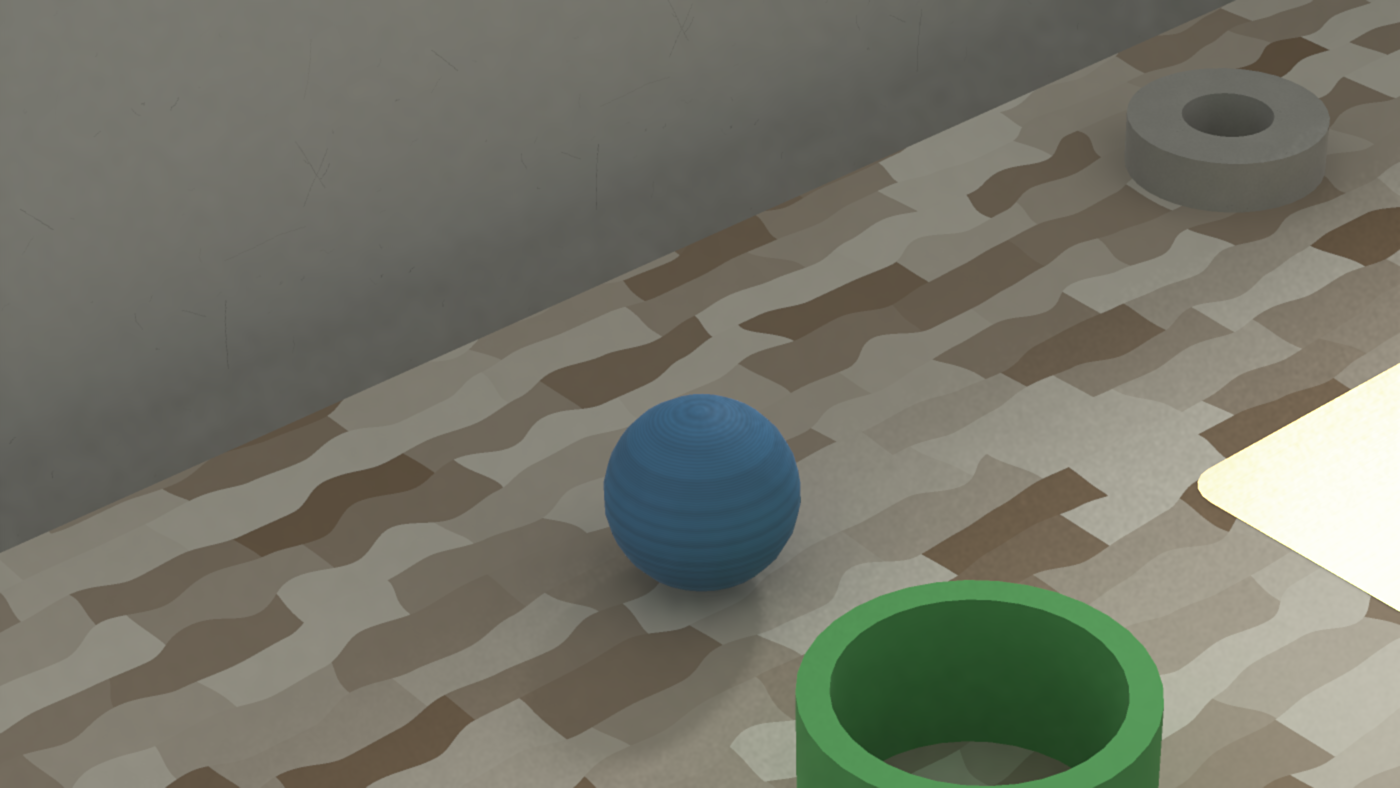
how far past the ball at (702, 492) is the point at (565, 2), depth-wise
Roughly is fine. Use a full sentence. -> The distance from the camera to the point at (565, 2) exceeds that to the ball at (702, 492) by 8in.
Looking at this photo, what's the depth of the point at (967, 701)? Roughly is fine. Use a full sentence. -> Looking through the camera, the point at (967, 701) is about 35in away.
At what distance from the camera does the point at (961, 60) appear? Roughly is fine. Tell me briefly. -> The point at (961, 60) appears at a camera distance of 50in.
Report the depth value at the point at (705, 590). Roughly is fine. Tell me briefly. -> The depth of the point at (705, 590) is 37in.
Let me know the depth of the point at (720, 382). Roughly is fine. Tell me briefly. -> The depth of the point at (720, 382) is 41in.
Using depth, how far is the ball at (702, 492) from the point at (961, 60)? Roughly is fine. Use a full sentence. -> From the ball at (702, 492) to the point at (961, 60) it is 16in.
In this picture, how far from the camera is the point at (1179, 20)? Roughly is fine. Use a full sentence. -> The estimated depth of the point at (1179, 20) from the camera is 53in.
